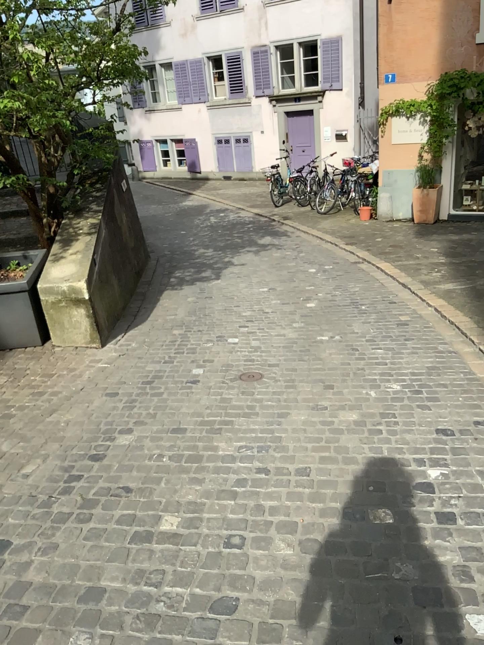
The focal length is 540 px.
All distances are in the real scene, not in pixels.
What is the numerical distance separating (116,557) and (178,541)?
0.26 metres

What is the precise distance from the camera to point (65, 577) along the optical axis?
209 centimetres

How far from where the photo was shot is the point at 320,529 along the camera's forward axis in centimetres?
224

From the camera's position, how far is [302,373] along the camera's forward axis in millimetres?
3834

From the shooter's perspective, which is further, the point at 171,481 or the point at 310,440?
the point at 310,440

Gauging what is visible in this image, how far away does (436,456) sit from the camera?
2680 mm

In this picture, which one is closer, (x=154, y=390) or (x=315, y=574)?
(x=315, y=574)

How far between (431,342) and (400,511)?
2.25m

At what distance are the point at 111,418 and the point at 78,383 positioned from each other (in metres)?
0.67

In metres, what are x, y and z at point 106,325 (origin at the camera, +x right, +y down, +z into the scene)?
(-1.18, 0.08, 4.70)

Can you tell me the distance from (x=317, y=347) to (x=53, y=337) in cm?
221

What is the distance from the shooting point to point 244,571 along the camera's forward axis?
2.05 meters

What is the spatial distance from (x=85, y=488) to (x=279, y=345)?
7.05 feet

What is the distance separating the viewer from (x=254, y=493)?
251cm

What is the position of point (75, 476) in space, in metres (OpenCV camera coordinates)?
(-0.84, 0.82, 2.75)

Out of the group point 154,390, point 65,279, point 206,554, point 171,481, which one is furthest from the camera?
point 65,279

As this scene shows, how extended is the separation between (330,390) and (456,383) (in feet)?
2.70

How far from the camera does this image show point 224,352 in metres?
4.30

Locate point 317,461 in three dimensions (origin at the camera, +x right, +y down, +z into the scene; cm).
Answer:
(39, 74, 273)

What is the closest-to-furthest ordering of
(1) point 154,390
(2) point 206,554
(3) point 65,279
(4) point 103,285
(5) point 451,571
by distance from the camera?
(5) point 451,571, (2) point 206,554, (1) point 154,390, (3) point 65,279, (4) point 103,285

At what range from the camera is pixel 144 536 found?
2277mm

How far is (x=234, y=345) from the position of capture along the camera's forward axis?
4449mm

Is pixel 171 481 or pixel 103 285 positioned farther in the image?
pixel 103 285
